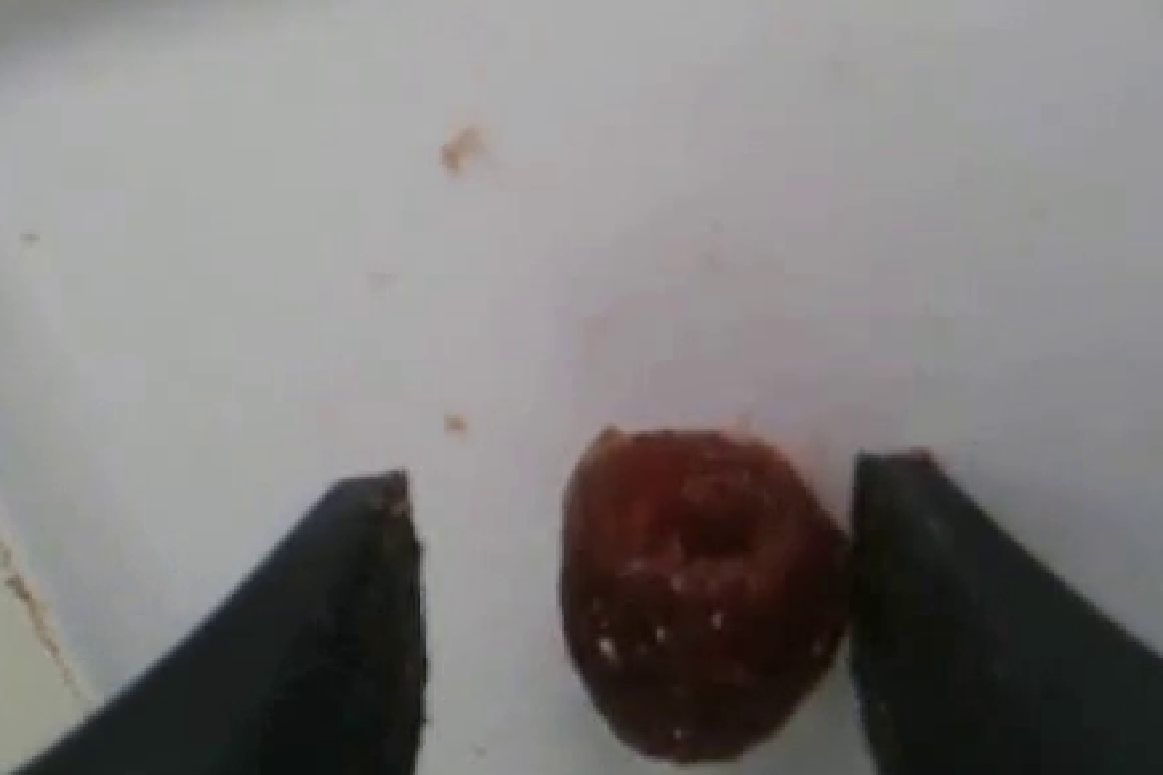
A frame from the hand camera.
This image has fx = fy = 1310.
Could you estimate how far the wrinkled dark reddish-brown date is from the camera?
0.112 m
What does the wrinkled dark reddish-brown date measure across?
0.026 m
